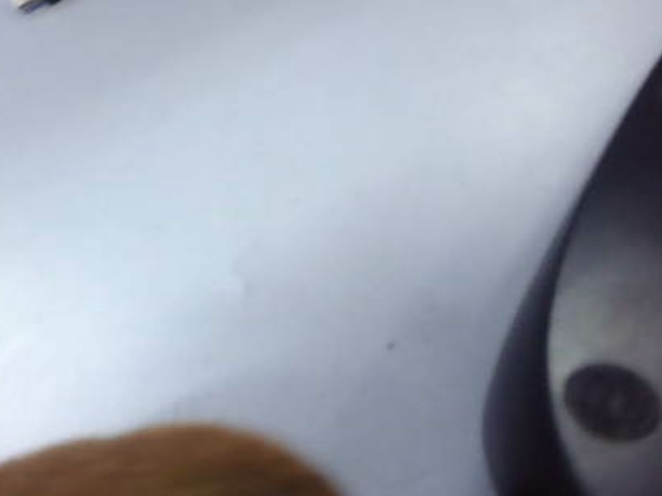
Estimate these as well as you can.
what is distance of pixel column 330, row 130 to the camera The depth is 14.6 cm.
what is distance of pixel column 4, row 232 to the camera The depth is 14.6 cm.
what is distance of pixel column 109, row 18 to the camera The depth is 17.3 cm.
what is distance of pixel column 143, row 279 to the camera The depth is 13.5 cm.
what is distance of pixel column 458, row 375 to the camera The depth is 11.7 cm.
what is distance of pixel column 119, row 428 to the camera The depth is 12.1 cm.
